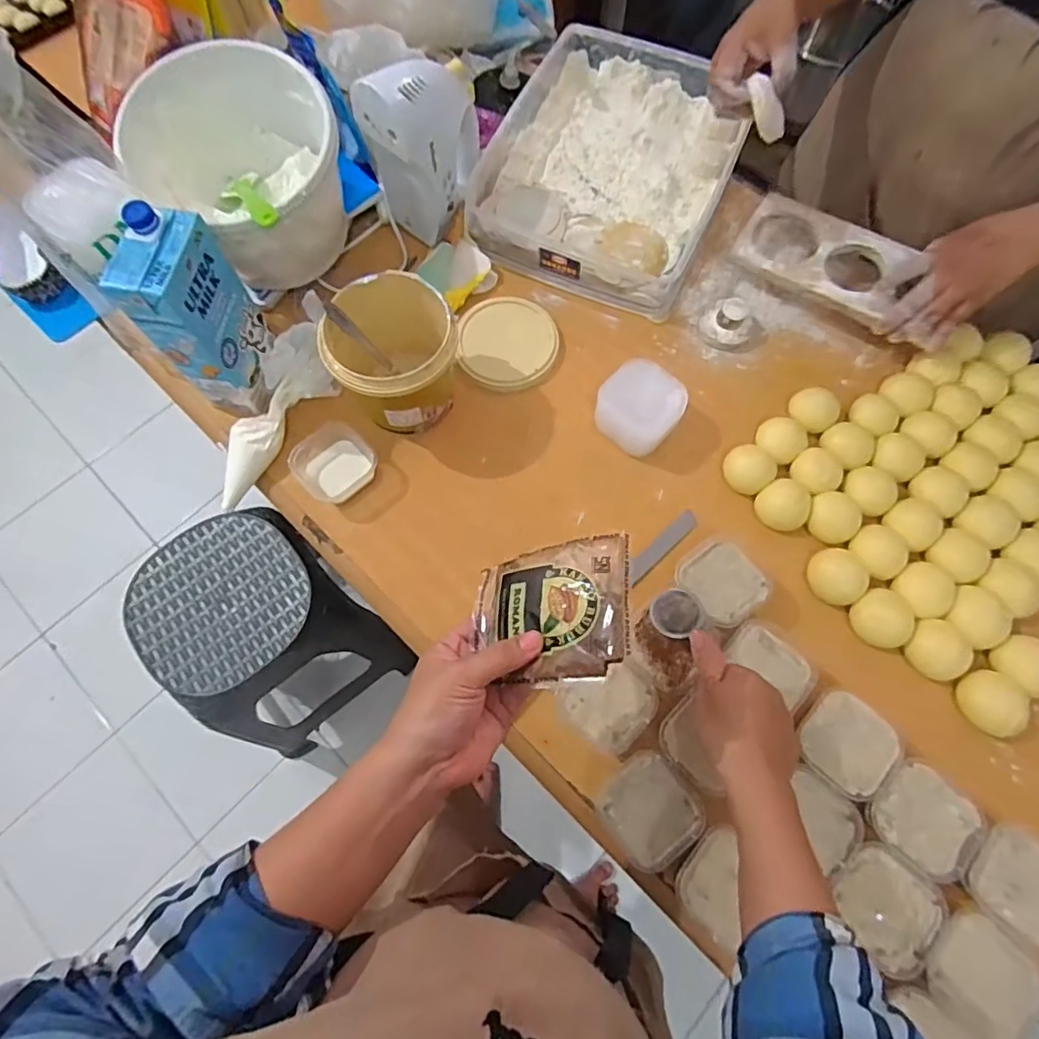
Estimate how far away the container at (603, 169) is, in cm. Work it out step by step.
Edges: (658, 45), (556, 288)
Real span ≈ 34.5 cm
Apparent span = √((658 − 556)² + (288 − 45)²) = 264 px
Focal length ≈ 580 px
Depth = focal length × real span / apparent span = 580 × 34.5 / 264 = 75.8 cm
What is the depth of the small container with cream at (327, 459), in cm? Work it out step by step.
Edges: (304, 488), (362, 439)
Real span ≈ 8.3 cm
Apparent span = √((362 − 304)² + (488 − 439)²) = 76 px
Depth = focal length × real span / apparent span = 580 × 8.3 / 76 = 63.3 cm
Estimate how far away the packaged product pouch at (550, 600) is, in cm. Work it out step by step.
Edges: (473, 610), (629, 610)
Real span ≈ 9.9 cm
Apparent span = 629 − 473 = 156 px
Depth = focal length × real span / apparent span = 580 × 9.9 / 156 = 36.8 cm
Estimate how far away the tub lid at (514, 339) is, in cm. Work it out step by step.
Edges: (457, 344), (560, 344)
Real span ≈ 12.3 cm
Apparent span = 560 − 457 = 103 px
Depth = focal length × real span / apparent span = 580 × 12.3 / 103 = 69.3 cm
